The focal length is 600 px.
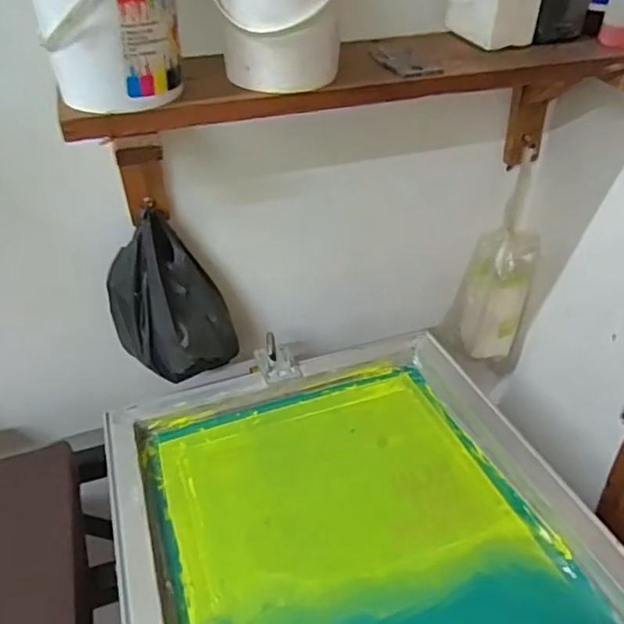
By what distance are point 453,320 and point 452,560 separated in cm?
51.2

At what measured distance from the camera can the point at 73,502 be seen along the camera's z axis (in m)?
0.699

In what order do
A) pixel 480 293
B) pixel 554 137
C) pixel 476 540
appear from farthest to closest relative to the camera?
1. pixel 480 293
2. pixel 554 137
3. pixel 476 540

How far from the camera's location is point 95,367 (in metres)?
1.030

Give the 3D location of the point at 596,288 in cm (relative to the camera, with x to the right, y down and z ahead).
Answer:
(41.8, -3.5, 87.8)

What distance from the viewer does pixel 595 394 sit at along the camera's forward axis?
917 mm

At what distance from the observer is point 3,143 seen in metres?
0.910

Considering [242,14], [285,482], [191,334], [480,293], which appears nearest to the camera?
[242,14]

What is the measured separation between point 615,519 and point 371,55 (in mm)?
760

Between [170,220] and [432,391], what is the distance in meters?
0.423

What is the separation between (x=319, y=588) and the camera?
58.8 centimetres

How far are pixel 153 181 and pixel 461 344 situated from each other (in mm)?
595

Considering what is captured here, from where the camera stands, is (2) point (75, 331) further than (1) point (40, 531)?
Yes

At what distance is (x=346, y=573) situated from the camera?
600 mm

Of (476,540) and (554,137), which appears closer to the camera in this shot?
(476,540)

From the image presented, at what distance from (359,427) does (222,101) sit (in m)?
0.420

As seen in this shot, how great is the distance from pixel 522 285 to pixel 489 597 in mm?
558

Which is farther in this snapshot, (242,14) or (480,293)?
(480,293)

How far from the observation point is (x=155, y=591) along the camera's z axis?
0.561 meters

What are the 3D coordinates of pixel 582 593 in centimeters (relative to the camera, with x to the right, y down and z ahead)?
(25.7, 26.7, 56.6)

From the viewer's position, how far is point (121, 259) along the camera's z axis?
2.520ft

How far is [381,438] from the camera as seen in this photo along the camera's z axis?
0.736m

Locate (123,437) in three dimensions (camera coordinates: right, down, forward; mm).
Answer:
(-231, 154, 731)
